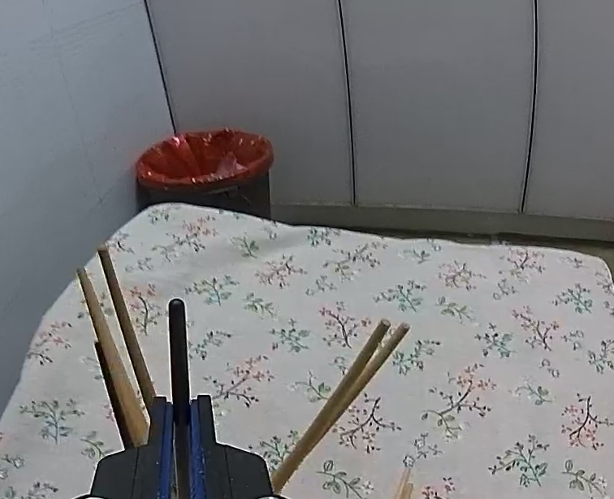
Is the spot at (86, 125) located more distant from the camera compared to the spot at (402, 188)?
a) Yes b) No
b
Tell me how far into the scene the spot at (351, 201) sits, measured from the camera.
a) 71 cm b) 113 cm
b
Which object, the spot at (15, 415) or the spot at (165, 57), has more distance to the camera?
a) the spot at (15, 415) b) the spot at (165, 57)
b
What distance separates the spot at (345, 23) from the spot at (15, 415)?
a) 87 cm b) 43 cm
a
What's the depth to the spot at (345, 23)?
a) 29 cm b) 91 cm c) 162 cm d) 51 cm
b
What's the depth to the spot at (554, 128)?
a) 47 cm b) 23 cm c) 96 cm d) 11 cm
c
